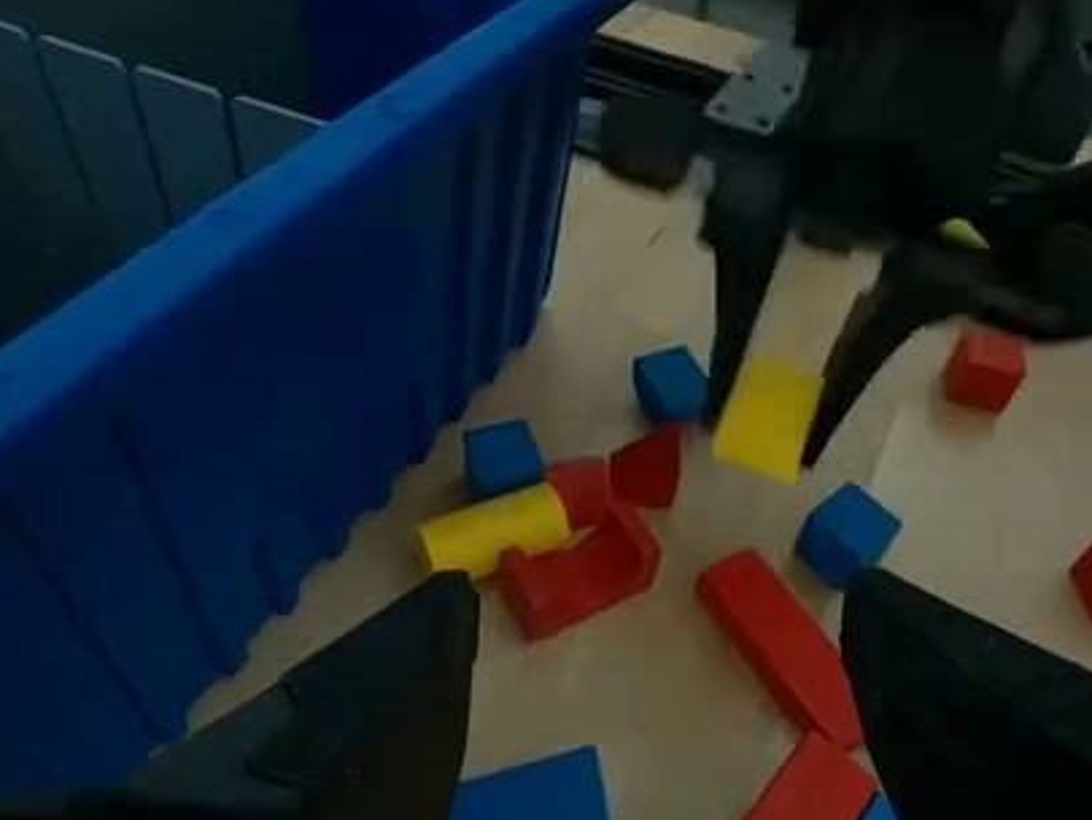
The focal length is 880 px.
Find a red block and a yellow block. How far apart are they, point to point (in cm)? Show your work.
Red block: at (780, 640), depth ≈ 35.3 cm
Yellow block: at (516, 519), depth ≈ 36.4 cm
Offset across the image ≈ 11.8 cm
Depth offset = 36.4 - 35.3 = 1.1 cm
Straight-line distance = √(offset across the image² + depth offset²) = √(11.8² + 1.1²) = 11.9 cm
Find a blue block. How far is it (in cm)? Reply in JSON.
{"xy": [529, 815], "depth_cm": 30.2}
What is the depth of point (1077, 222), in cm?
55.8
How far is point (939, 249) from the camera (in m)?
0.284
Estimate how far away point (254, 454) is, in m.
0.277
